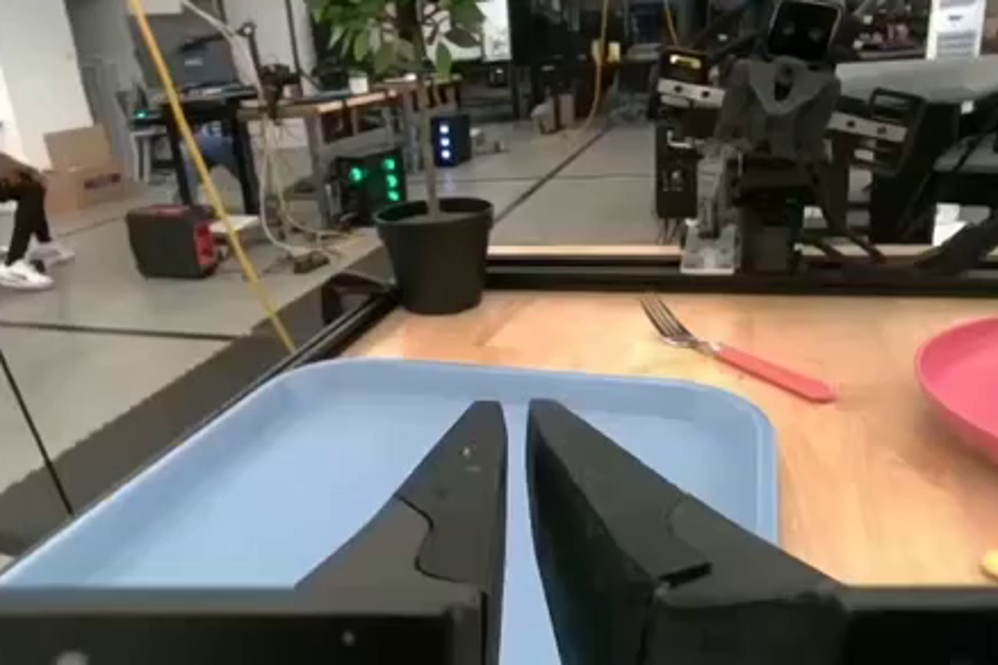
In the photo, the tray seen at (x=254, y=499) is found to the left of the gripper.
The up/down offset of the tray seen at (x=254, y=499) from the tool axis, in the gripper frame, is 20.5 cm down.
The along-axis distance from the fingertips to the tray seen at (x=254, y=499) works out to 29.0 cm.
